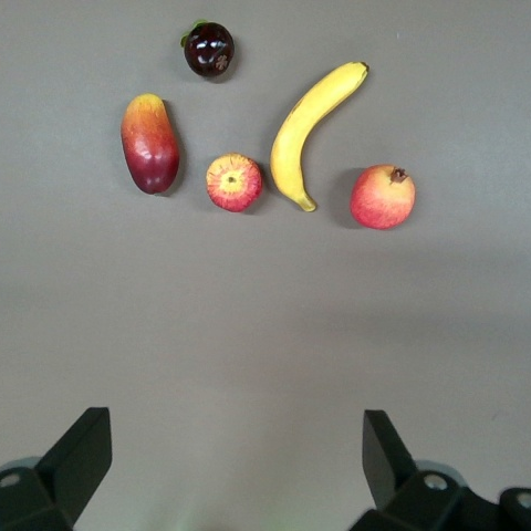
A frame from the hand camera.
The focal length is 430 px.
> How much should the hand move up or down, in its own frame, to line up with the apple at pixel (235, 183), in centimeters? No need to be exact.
Up 14 centimeters
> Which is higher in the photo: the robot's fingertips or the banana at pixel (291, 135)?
The banana at pixel (291, 135)
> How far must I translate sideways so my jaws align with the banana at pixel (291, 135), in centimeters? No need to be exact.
Right 4 centimeters
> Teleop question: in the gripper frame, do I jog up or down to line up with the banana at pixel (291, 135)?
Up
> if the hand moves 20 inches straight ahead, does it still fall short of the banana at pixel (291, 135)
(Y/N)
N
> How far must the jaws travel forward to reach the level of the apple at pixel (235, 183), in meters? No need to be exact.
0.36 meters
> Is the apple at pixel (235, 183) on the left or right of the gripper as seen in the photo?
Left
